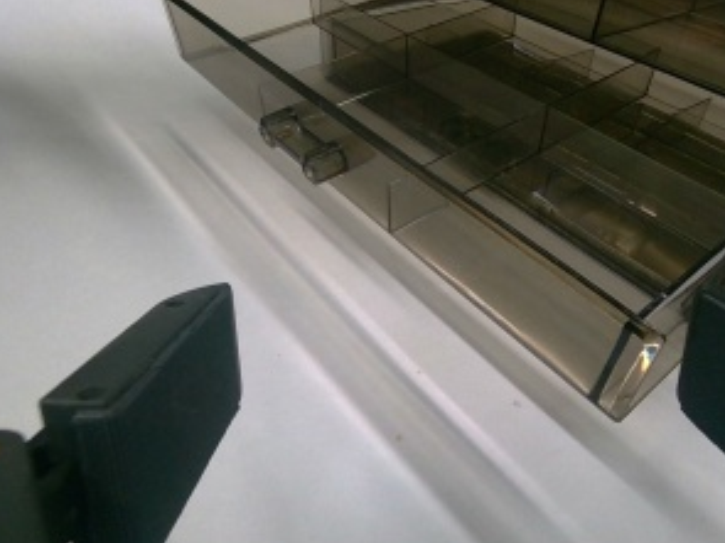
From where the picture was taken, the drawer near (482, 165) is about 0.219 m away.
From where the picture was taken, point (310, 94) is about 0.157 m away.
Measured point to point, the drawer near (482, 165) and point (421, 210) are 0.096 m apart.
